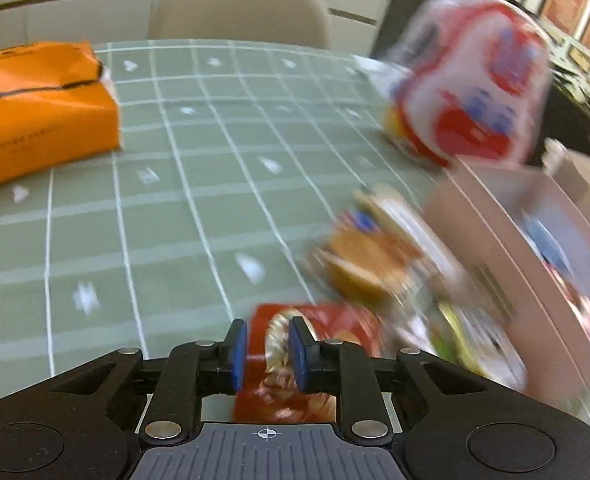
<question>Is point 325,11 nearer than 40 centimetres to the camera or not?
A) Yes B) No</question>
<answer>B)</answer>
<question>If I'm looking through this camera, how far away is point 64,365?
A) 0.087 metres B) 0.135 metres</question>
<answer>B)</answer>
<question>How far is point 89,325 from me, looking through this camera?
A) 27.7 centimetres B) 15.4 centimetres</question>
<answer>B)</answer>
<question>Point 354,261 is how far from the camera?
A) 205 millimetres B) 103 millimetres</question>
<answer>A)</answer>
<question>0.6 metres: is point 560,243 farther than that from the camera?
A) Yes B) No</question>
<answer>B)</answer>
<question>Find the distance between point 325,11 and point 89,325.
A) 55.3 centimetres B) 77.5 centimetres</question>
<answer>B)</answer>
